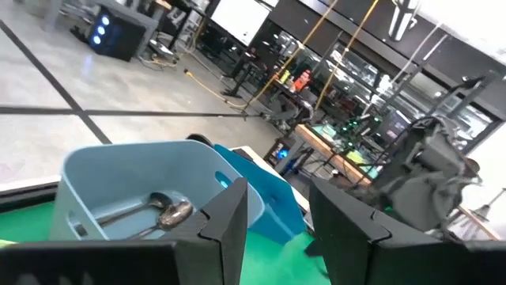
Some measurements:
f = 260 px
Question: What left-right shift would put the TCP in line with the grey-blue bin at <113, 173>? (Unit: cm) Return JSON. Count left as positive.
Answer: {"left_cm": 20.4}

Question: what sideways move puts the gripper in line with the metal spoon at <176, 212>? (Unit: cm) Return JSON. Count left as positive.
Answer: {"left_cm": 14.2}

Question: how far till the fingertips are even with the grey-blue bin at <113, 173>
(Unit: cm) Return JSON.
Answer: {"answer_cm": 21.4}

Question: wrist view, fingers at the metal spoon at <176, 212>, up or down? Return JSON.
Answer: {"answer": "down"}

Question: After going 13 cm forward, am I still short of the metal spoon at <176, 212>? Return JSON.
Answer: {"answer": true}

